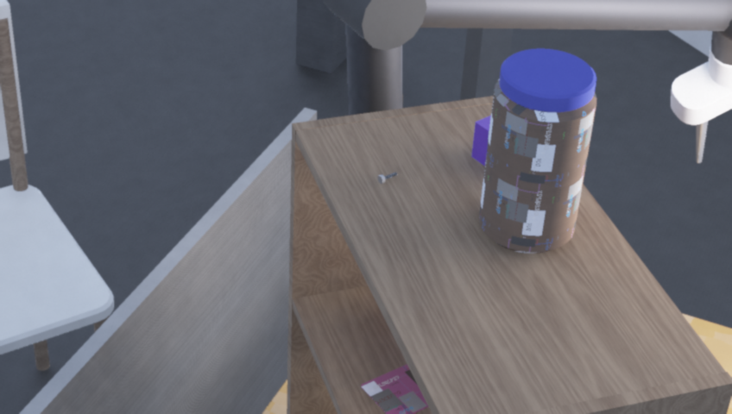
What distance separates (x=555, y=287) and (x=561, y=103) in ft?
0.480

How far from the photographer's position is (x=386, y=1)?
48.50 inches

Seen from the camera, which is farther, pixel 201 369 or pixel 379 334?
pixel 201 369

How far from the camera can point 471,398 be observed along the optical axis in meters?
0.950

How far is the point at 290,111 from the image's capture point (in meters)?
3.725

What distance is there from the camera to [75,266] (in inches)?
95.79

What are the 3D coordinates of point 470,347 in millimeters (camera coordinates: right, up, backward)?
(75, -101, -992)

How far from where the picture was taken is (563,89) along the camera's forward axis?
1.003m

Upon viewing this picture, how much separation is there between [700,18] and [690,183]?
86.02 inches

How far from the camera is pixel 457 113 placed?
1.244 m

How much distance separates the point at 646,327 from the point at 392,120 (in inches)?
12.82

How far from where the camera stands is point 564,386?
3.160 ft

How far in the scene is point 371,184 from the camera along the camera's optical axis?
114.9 cm

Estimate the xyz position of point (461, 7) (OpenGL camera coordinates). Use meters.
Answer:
(0.089, 0.186, -1.285)

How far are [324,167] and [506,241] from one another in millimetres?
180

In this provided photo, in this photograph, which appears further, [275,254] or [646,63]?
[646,63]
